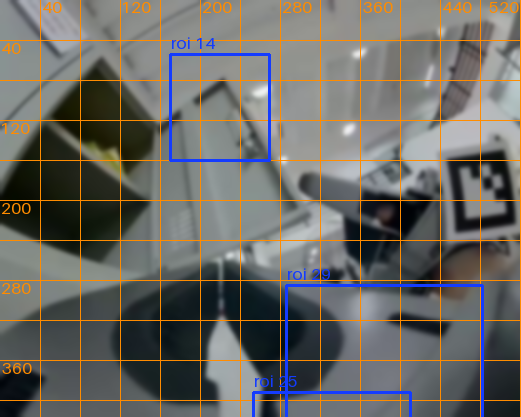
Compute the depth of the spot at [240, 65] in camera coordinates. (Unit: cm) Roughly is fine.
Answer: 127 centimetres
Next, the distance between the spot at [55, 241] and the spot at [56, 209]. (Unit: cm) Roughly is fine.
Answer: 10 centimetres
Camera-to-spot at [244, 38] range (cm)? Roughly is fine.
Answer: 109 centimetres
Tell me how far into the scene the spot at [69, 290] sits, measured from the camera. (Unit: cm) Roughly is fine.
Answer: 12 centimetres
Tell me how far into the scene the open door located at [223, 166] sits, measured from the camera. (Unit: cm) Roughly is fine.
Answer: 30 centimetres
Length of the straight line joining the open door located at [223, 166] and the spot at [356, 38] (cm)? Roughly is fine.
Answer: 215 centimetres
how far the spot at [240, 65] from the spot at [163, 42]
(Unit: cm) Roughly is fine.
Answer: 65 centimetres
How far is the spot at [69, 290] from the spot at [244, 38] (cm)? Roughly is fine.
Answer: 170 centimetres
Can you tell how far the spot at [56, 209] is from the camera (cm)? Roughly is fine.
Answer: 26 centimetres
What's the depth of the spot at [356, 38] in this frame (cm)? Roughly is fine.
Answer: 136 centimetres
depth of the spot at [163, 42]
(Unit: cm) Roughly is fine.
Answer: 89 centimetres
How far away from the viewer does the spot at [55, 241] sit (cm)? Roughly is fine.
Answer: 29 centimetres
